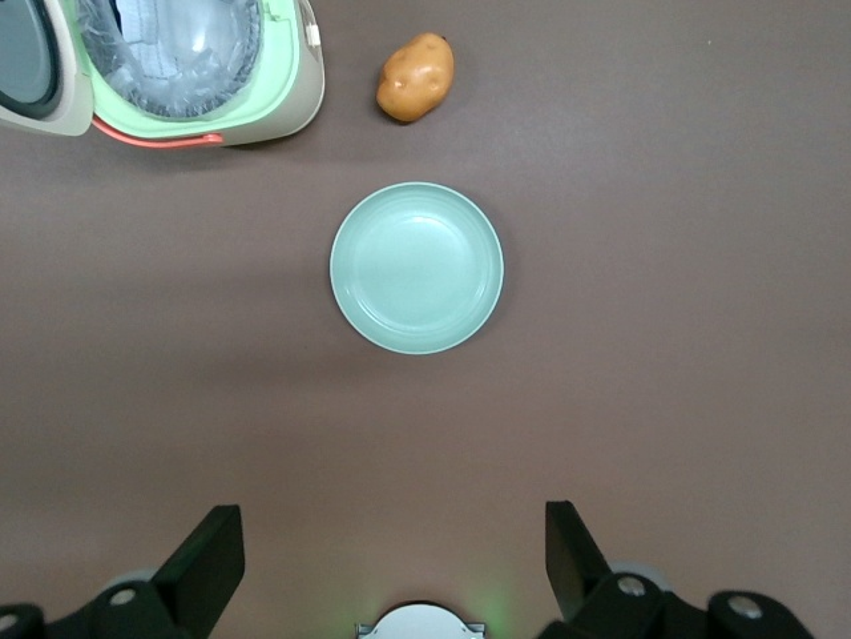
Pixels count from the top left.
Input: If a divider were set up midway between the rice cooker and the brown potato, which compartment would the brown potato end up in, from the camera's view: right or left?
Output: Right.
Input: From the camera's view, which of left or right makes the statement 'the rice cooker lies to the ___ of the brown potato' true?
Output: Left.
